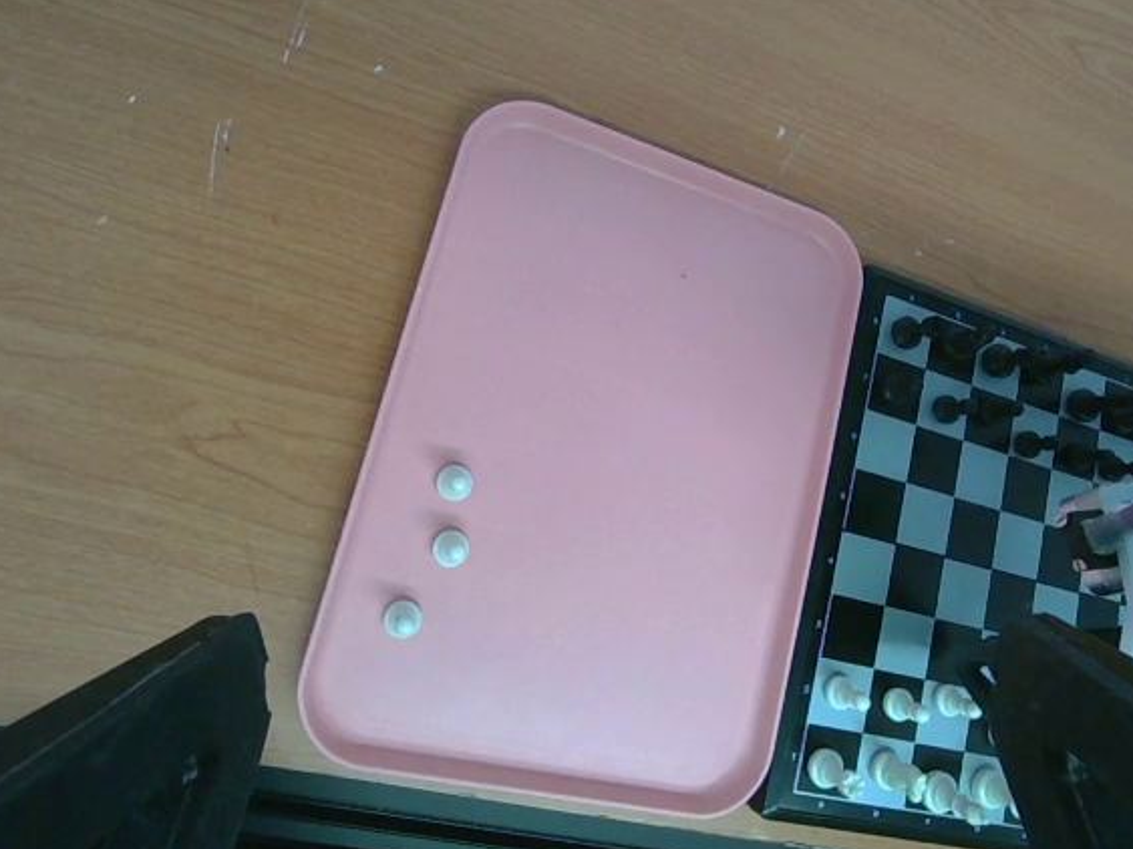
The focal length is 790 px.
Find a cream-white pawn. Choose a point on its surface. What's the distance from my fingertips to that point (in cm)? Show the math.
Where the fingertips would meet: at (630, 663), depth ≈ 9.5 cm
Cream-white pawn: at (898, 777), depth ≈ 37.5 cm
Ahead = object depth - fingertip depth = 37.5 - 9.5 = 28.0 cm
Right of the fingertips ≈ 13.1 cm
Down from the fingertips ≈ 15.7 cm
Total distance = √(ahead² + right² + down²) = √(28.0² + 13.1² + 15.7²) = 34.7 cm
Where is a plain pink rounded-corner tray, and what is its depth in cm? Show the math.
Pixel: (624, 345)
Edge pixels: (514, 789), (692, 164)
Size in the image = √((692 - 514)² + (789 - 164)²) = 650 px
Physical size ≈ 30.8 cm
Distance from the camera = focal length × physical size / size in the image = 790 × 30.8 / 650 = 37.4 cm
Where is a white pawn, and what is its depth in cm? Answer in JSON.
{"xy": [898, 703], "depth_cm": 39.1}
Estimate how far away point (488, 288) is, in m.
0.367
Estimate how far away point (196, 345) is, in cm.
32.8
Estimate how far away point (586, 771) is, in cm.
35.5
